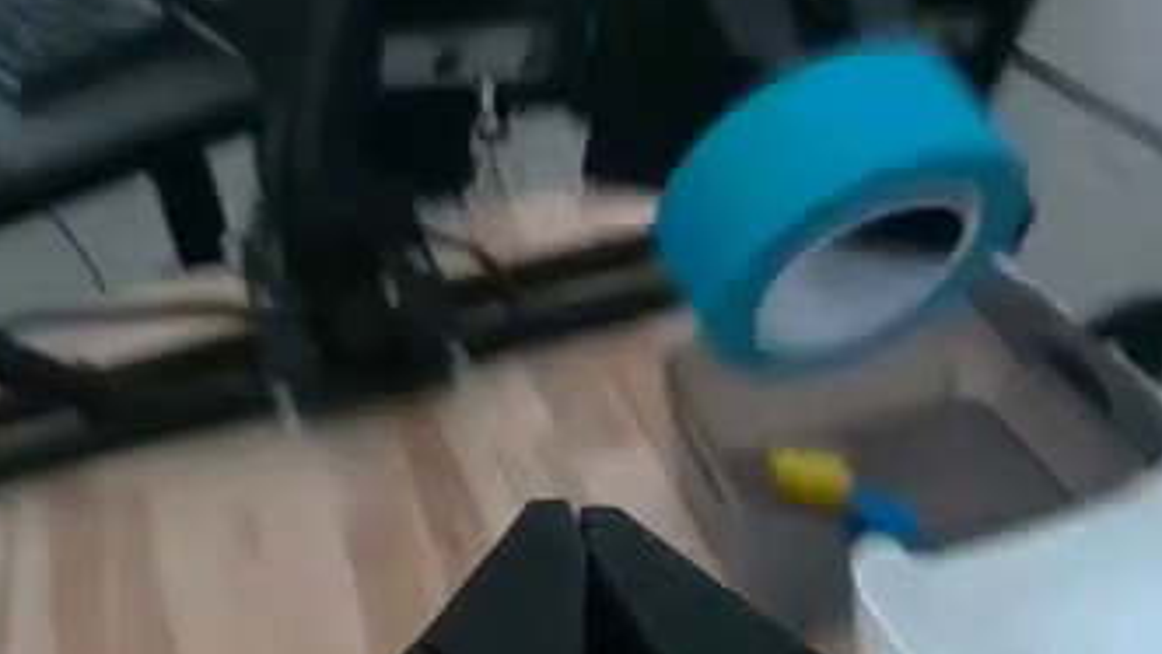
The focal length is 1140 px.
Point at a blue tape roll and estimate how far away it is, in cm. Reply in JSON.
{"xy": [862, 141], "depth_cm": 18.0}
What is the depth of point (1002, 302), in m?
0.592
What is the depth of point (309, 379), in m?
0.679
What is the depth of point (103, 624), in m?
0.574
